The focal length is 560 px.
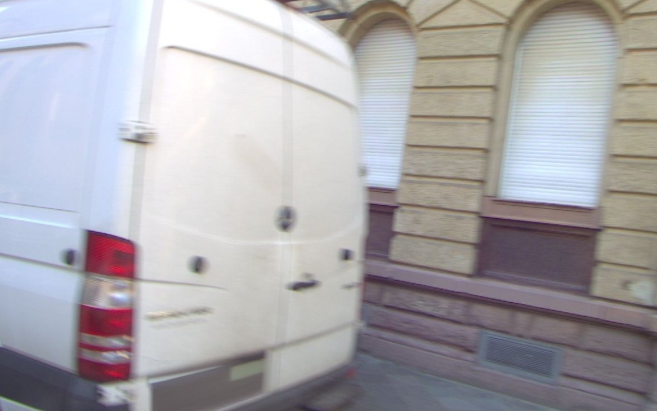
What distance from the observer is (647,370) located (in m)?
4.40

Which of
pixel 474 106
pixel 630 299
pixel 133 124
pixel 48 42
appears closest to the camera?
pixel 133 124

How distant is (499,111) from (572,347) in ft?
7.64

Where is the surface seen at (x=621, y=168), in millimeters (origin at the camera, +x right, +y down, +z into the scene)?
(2585, -319, 4682)

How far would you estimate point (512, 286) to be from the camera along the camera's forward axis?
205 inches

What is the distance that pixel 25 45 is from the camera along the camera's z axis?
2800 mm

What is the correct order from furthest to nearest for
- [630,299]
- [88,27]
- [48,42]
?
[630,299]
[48,42]
[88,27]

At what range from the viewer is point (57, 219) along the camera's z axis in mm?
2472

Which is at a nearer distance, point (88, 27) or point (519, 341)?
point (88, 27)

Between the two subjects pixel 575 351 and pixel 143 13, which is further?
pixel 575 351

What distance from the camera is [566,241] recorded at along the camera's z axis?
200 inches

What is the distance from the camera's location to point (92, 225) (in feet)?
7.55

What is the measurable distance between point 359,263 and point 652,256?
8.79 ft

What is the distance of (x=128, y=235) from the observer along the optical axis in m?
2.31

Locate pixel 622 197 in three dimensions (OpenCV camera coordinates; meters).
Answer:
(2.60, -0.07, 4.67)

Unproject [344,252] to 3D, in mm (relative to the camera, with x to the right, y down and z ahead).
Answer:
(103, 280, 3377)

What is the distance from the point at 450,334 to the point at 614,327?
155 cm

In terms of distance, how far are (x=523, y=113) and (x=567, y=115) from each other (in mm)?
444

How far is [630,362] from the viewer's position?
14.7 feet

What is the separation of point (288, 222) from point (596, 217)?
10.7 feet

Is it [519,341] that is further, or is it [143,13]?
[519,341]

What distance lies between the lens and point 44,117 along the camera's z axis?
265 cm

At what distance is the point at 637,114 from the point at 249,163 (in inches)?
144
